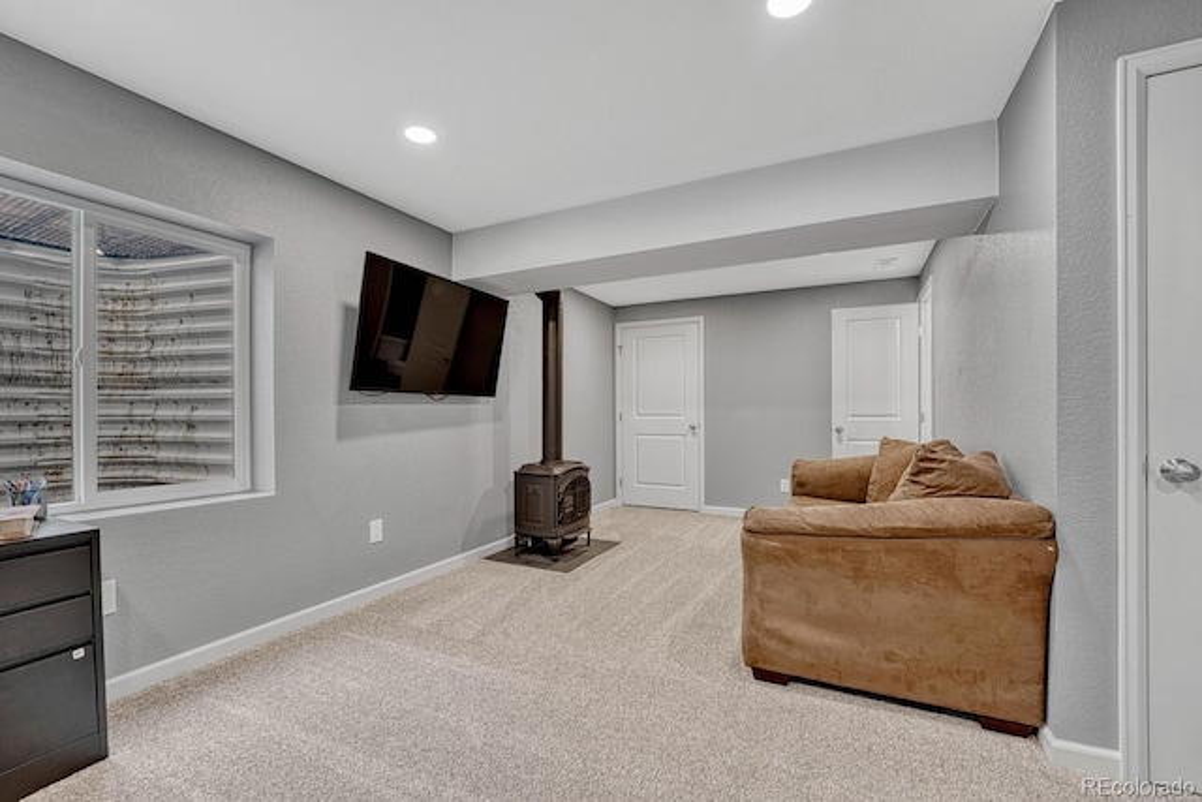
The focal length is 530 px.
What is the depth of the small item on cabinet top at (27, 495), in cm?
172.9
